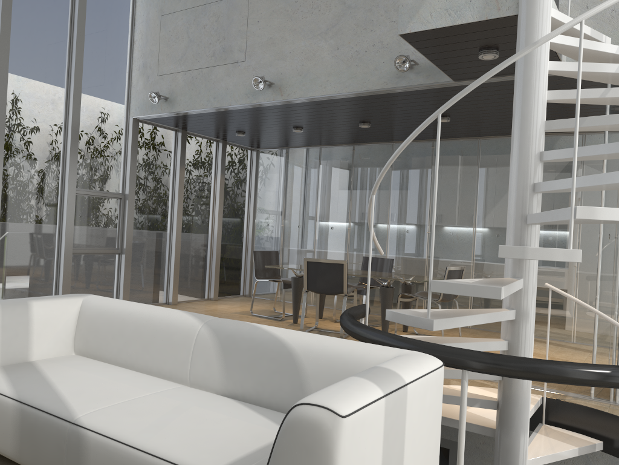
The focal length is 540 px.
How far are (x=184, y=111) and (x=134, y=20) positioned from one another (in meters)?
1.75

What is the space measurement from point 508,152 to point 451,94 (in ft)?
7.59

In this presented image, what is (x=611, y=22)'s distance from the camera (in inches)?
169

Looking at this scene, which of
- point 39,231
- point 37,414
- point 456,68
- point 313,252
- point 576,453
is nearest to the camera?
point 37,414

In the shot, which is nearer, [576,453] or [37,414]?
[37,414]

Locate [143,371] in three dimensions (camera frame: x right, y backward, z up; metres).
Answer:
(-0.94, -3.02, -0.78)

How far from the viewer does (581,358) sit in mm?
5914

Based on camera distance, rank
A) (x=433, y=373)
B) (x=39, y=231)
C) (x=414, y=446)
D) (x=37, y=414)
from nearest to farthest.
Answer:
(x=414, y=446)
(x=433, y=373)
(x=37, y=414)
(x=39, y=231)

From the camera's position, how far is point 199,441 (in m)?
2.06

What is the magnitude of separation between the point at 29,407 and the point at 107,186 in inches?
209

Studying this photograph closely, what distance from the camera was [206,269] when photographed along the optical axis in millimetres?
8979

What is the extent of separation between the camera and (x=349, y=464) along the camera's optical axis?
1.59m

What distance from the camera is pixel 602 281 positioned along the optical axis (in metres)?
4.42

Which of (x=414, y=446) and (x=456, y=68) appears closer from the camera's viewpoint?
(x=414, y=446)

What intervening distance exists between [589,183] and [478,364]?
1197 mm

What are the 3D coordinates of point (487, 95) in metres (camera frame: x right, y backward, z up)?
(1.79, -5.39, 1.38)

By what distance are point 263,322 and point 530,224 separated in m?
4.45

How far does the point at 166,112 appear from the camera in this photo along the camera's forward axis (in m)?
7.10

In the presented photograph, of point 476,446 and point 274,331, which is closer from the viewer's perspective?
point 274,331

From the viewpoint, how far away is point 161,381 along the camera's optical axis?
9.26 feet

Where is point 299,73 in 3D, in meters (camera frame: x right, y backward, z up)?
(-0.11, -5.94, 1.76)

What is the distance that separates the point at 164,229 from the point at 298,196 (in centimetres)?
236

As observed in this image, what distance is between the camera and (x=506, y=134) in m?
7.26
